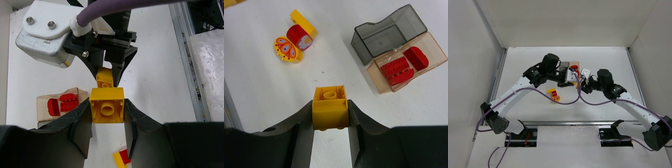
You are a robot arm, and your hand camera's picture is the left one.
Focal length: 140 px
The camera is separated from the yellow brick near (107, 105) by 127 mm.
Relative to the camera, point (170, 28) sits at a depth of 419 mm.
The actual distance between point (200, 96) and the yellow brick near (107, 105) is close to 337 mm.
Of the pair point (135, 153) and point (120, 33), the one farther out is point (120, 33).
